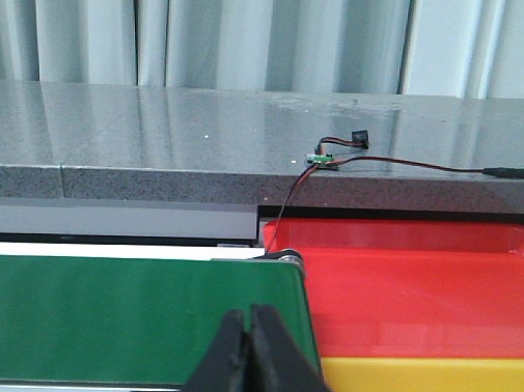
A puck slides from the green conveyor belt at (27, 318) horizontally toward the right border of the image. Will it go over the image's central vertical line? yes
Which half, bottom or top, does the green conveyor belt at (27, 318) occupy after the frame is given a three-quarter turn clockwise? bottom
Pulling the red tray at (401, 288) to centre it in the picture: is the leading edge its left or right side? left
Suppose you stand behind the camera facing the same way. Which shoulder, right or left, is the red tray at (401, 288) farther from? left
